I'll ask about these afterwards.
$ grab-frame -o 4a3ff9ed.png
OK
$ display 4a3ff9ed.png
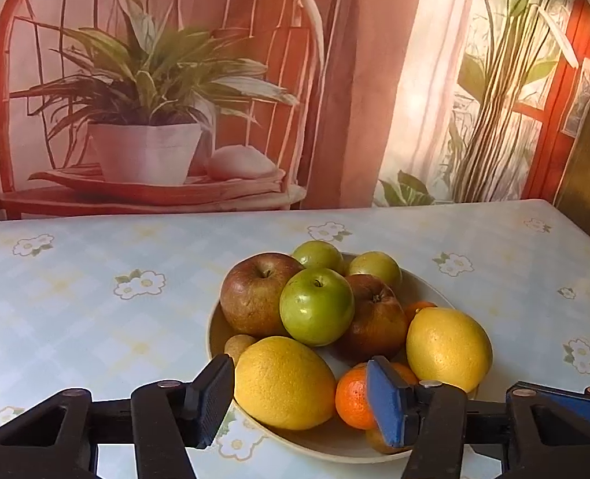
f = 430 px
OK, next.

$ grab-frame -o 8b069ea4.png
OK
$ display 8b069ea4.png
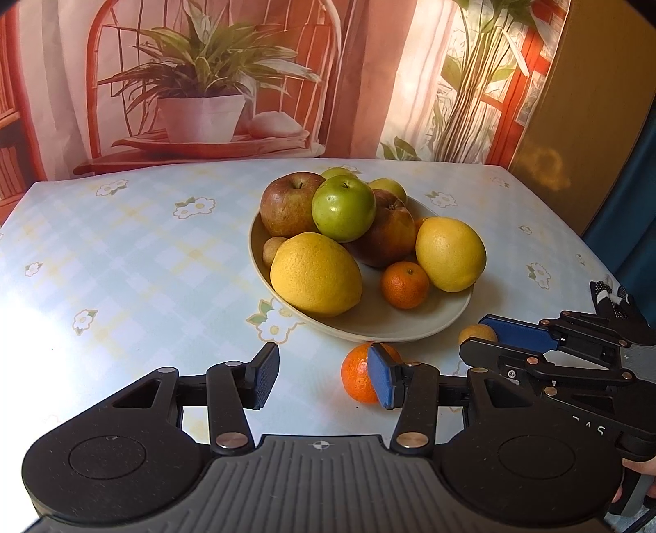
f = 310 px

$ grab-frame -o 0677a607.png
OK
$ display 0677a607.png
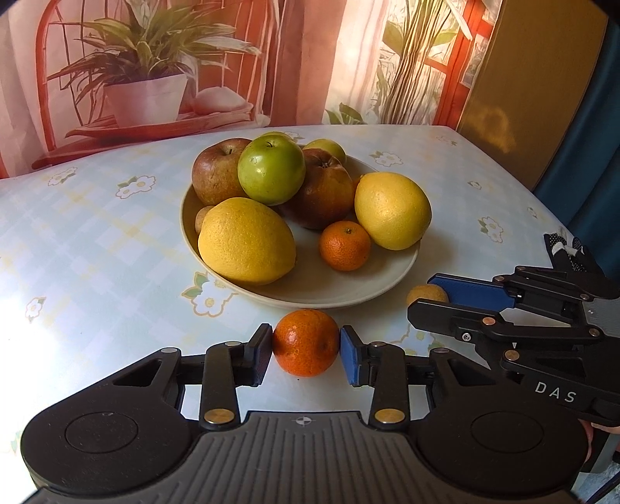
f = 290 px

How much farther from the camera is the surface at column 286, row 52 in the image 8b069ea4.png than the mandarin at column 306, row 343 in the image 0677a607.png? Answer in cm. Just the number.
23.0
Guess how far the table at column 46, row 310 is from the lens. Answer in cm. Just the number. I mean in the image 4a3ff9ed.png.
31.0
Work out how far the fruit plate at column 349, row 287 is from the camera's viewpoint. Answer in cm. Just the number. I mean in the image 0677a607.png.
20.6
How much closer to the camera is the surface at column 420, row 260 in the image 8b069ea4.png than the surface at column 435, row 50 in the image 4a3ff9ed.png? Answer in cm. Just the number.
29.3
